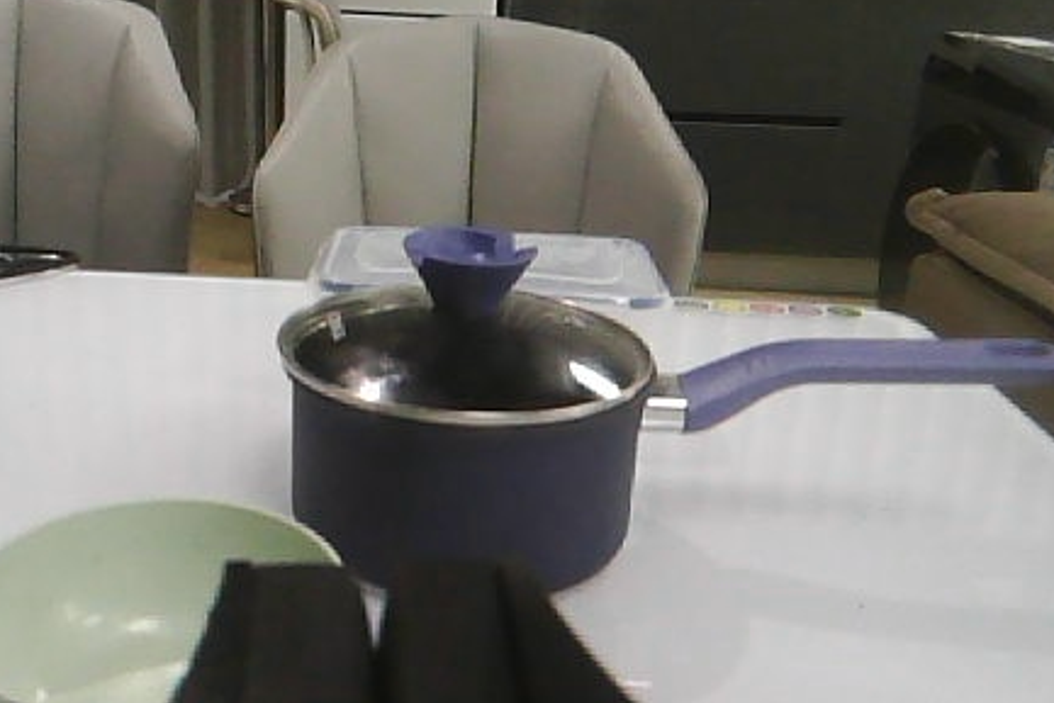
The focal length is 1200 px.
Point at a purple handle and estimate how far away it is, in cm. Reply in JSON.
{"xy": [719, 390], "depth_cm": 53.8}
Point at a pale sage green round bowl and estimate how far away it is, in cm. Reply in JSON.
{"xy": [76, 623], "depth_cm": 46.6}
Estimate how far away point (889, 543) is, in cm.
57.3
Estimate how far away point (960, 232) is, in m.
1.559
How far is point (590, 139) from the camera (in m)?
1.312
